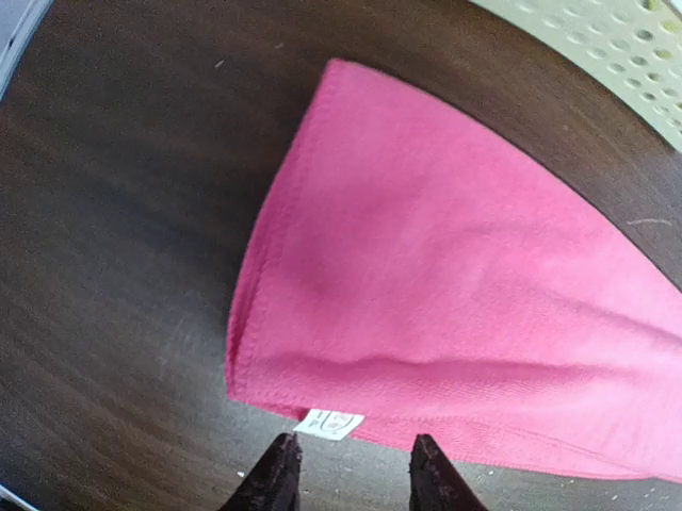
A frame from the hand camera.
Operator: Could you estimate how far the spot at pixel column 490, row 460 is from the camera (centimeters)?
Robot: About 17 cm.
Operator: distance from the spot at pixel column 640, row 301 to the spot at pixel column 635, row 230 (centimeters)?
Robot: Around 4 cm, point to point.
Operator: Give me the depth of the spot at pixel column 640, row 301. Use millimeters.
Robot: Maybe 173 mm.
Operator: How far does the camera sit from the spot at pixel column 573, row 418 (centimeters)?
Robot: It's 18 cm away.
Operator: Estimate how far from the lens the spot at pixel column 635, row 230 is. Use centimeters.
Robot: Estimated at 17 cm.
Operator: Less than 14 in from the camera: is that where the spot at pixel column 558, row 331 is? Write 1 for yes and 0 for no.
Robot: 1
